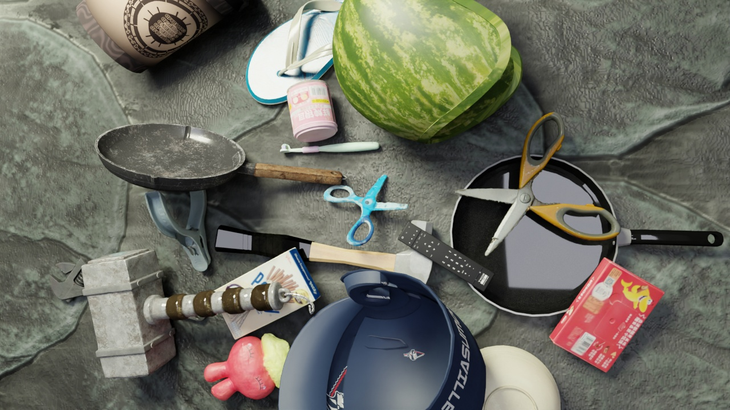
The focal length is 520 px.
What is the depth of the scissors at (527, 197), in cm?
72.1
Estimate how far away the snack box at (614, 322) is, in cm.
69.7
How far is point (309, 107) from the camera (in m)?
0.759
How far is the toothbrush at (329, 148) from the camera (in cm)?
80.8
